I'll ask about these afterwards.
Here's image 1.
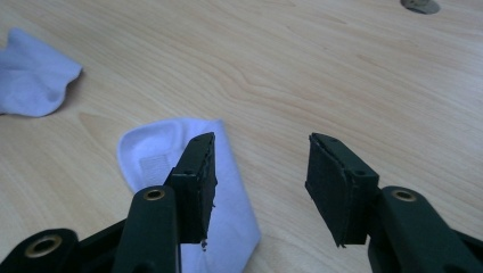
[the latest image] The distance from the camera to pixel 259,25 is 301 mm.
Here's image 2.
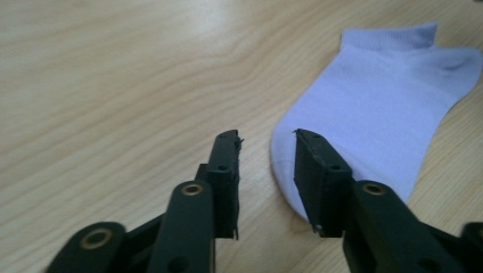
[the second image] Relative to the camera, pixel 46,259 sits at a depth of 114 mm.
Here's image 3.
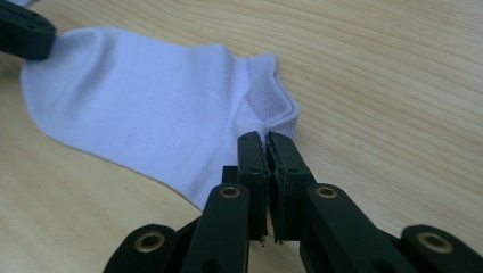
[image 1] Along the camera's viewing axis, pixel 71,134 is 207 mm out.
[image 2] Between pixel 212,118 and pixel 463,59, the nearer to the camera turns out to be pixel 212,118.
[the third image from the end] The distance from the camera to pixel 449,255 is 48 mm.
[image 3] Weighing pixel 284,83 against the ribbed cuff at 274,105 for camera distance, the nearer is the ribbed cuff at 274,105.
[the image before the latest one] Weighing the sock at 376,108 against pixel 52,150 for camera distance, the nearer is pixel 52,150.
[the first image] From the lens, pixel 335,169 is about 79 mm away.
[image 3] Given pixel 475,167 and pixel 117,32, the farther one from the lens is pixel 117,32.
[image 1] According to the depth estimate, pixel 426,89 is 237 mm from the camera.
